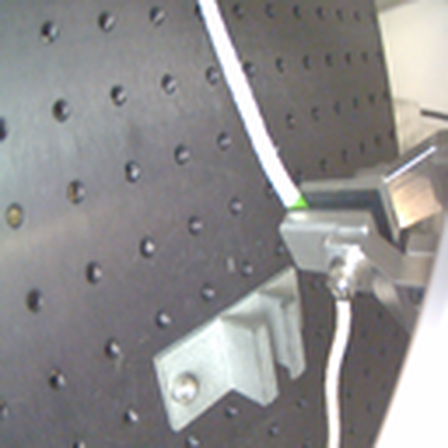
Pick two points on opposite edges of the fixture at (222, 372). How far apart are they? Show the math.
Actual span ≈ 6.9 cm
Edge pixels: (164, 411), (298, 322)
Apparent span = √((298 - 164)² + (411 - 322)²) = 161 px
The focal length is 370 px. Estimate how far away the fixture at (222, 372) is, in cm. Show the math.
Depth = focal length × actual span / apparent span = 370 × 6.9 / 161 = 15.9 cm
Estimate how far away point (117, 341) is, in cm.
14.1
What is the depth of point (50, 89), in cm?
12.4
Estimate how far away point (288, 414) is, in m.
0.203
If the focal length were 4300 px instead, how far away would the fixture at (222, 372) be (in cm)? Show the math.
Depth = focal length × actual span / apparent span = 4300 × 6.9 / 161 = 184.3 cm
